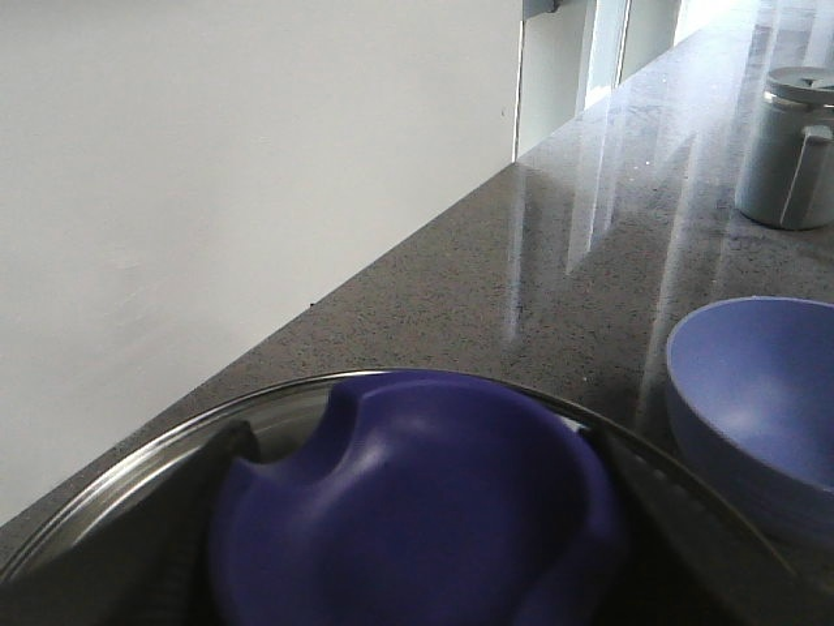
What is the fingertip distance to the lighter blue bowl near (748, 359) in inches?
13.2 inches
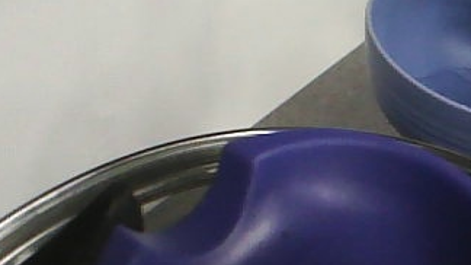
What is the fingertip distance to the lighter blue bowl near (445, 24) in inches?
14.5 inches
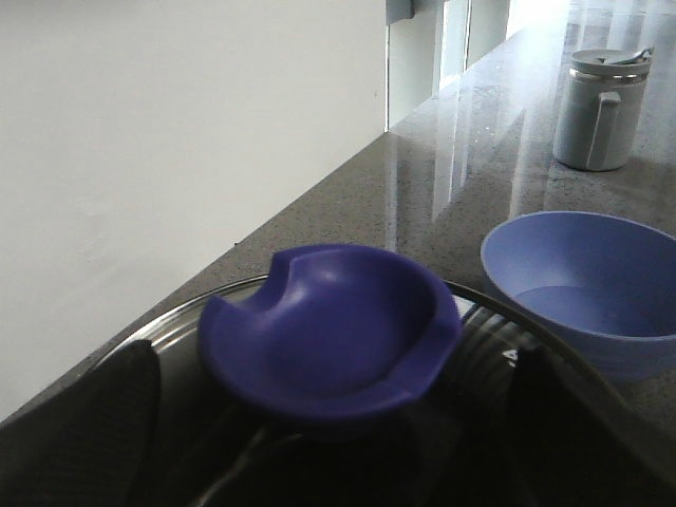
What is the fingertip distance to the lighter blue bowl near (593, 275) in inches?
14.4 inches
